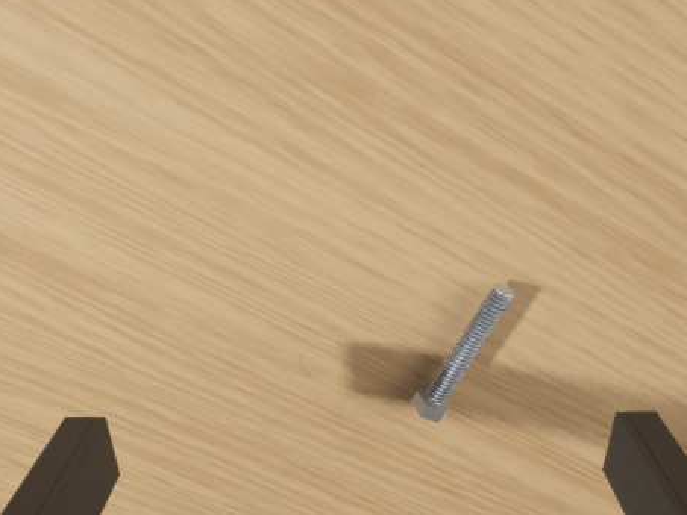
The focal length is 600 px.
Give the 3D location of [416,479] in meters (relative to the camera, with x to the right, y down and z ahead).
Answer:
(0.023, 0.069, 0.181)

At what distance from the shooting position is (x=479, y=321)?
0.146 metres

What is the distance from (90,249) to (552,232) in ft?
0.372

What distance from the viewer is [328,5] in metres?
0.121

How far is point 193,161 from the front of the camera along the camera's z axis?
0.454 ft

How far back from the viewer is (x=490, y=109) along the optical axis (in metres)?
0.129

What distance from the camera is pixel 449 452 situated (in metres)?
0.175

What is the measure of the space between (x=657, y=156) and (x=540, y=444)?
0.088 meters

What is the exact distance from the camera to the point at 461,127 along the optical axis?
13.1cm

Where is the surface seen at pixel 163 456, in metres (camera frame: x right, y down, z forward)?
(-0.055, 0.061, 0.183)

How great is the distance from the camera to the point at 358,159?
0.445ft

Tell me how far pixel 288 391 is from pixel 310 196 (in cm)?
6.0

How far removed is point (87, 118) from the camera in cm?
13.5
